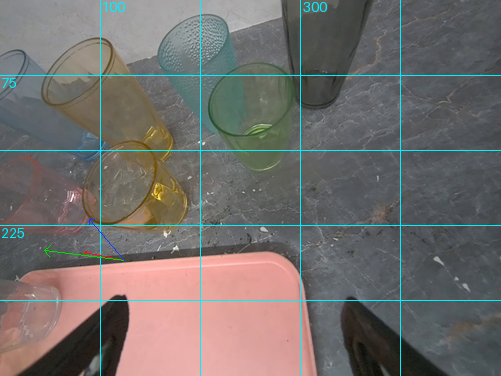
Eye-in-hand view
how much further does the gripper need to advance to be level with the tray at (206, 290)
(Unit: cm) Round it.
10
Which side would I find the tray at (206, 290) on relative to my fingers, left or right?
left
